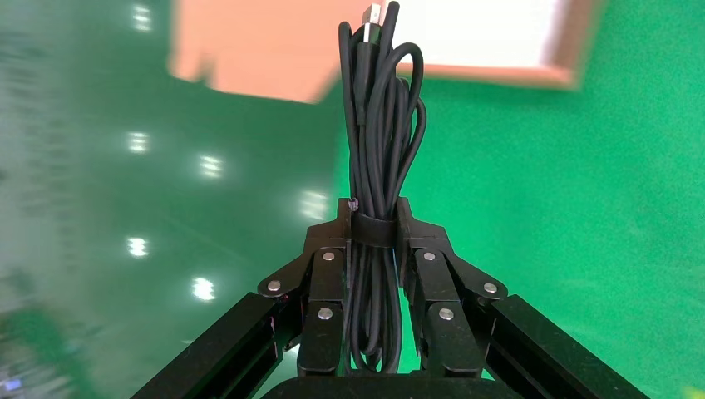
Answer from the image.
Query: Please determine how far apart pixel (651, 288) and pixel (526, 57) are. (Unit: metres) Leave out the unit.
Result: 0.196
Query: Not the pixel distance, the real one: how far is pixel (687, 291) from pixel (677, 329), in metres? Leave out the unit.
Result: 0.030
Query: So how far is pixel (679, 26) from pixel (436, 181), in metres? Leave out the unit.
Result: 0.194
